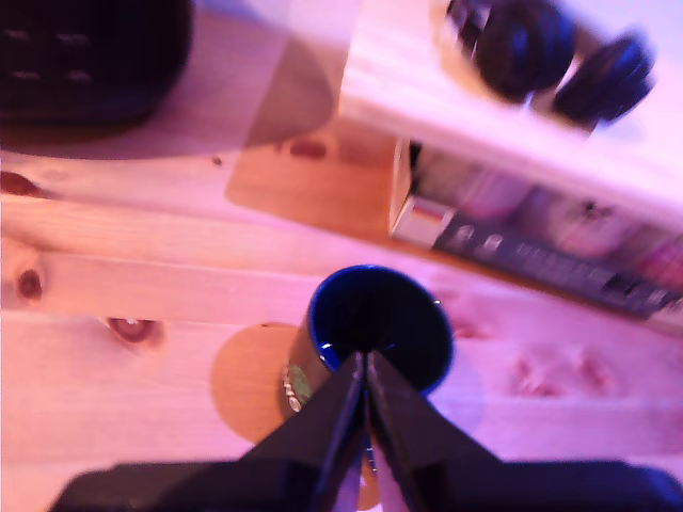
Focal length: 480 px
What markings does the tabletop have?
It has wood grain with dark, reddish-brown knots.
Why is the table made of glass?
The table isn't glass; it has a wooden surface.
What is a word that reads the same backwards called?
It is called a palindrome.
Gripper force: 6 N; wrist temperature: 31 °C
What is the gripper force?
The gripper force is 6 N.
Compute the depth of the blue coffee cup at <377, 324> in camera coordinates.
320 millimetres
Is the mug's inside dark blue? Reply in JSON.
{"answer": "yes"}
